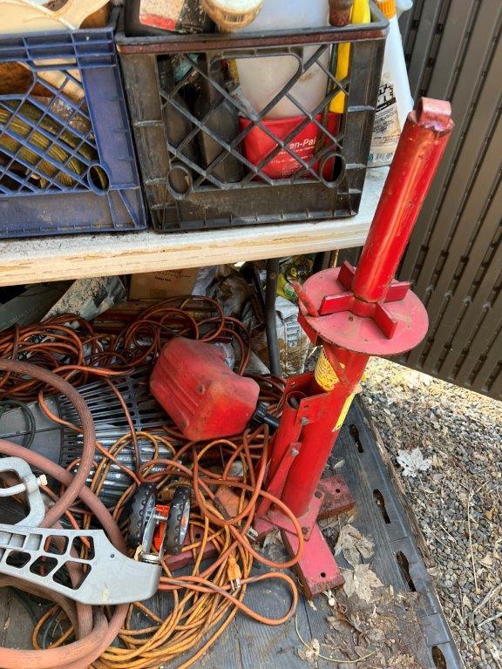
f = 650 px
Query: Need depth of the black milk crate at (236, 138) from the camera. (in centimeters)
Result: 82.6 centimeters
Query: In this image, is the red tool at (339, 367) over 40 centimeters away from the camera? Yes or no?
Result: yes
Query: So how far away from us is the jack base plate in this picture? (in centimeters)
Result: 112.2 centimeters
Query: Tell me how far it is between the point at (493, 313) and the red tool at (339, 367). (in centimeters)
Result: 65.2 centimeters
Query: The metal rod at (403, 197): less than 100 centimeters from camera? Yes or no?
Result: yes
